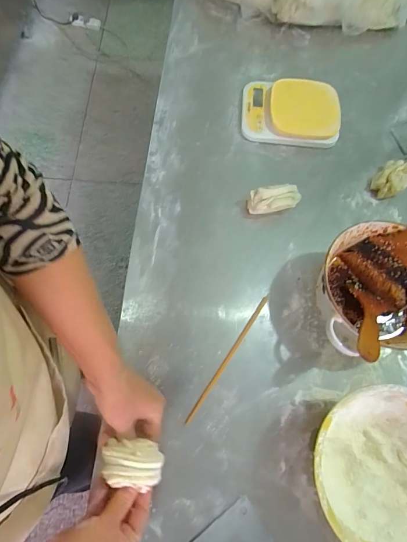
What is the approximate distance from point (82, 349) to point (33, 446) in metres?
0.103

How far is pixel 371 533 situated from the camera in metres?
0.427

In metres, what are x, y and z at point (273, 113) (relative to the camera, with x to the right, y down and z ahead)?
(0.138, -0.309, 0.649)

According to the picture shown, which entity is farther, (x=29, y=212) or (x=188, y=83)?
(x=188, y=83)

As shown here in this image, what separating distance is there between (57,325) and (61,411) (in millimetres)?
93

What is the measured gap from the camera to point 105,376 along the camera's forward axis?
1.280 ft

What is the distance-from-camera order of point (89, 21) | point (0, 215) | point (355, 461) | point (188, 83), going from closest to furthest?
point (0, 215) → point (355, 461) → point (188, 83) → point (89, 21)

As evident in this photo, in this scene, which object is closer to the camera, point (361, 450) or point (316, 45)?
point (361, 450)

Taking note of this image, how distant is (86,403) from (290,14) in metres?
1.293

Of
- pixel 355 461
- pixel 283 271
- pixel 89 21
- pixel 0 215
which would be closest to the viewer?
pixel 0 215

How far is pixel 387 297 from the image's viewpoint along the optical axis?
0.521m

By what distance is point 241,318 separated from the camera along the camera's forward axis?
0.556m

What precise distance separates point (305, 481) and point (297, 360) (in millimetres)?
170

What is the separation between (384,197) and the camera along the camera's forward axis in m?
0.633

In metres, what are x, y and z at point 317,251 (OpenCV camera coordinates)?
(0.205, -0.035, 0.595)

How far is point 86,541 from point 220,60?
867mm

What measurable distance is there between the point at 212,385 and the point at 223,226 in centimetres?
27.8

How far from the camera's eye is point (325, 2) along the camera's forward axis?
2.393ft

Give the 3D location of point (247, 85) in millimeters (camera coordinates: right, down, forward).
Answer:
(94, -393, 704)

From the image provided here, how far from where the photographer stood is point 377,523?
436 millimetres

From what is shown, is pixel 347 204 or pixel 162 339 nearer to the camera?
pixel 162 339

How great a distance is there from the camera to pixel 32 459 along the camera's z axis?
32.4 cm

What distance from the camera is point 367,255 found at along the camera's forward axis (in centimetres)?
53.9
